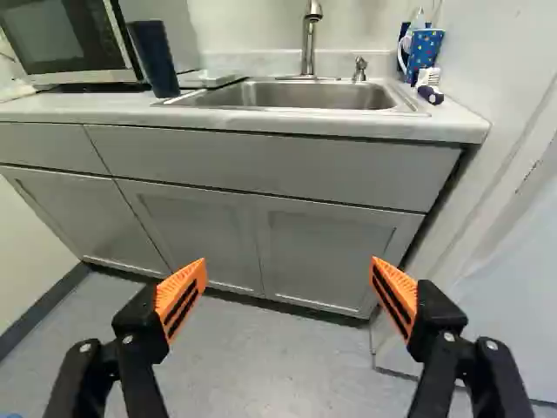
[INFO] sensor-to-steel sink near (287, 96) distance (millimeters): 819
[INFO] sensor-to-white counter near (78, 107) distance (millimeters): 531
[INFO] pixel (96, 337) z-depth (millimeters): 885
